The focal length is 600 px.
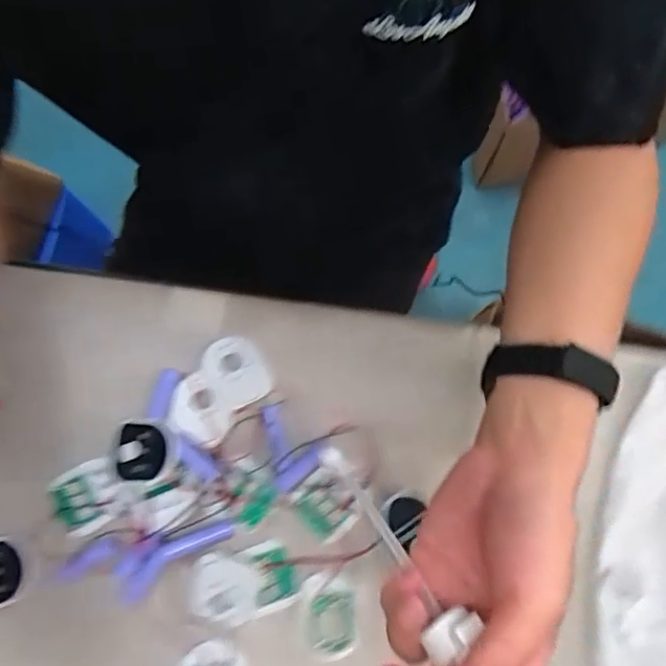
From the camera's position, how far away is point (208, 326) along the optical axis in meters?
0.492

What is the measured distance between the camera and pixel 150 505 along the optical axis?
0.444m

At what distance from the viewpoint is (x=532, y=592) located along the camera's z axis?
0.833ft

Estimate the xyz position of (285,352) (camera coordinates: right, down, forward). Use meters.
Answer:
(-0.038, 0.016, 0.485)

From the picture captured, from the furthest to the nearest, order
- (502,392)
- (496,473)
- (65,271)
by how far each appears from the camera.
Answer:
1. (65,271)
2. (502,392)
3. (496,473)

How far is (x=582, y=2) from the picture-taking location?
28.6 cm

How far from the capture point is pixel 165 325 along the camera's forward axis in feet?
1.611

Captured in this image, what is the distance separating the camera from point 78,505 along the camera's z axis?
457mm

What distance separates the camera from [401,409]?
0.475m

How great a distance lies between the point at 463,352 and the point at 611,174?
17.0cm

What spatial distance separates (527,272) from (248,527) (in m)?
0.275

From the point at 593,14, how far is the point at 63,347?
0.419 m

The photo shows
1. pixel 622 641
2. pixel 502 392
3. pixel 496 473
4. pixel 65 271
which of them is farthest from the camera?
pixel 65 271

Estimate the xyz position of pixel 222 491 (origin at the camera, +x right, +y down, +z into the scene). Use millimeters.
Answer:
(-84, 120, 455)

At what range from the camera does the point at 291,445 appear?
1.491 ft

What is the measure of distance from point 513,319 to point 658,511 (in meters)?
0.220

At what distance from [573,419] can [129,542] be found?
330mm

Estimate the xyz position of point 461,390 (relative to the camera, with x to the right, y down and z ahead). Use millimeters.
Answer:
(101, 45, 472)

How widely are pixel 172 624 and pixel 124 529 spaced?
7.8 cm

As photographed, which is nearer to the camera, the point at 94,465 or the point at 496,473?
the point at 496,473

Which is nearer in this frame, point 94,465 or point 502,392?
point 502,392

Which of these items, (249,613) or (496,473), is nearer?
(496,473)

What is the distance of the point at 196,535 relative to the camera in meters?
0.451
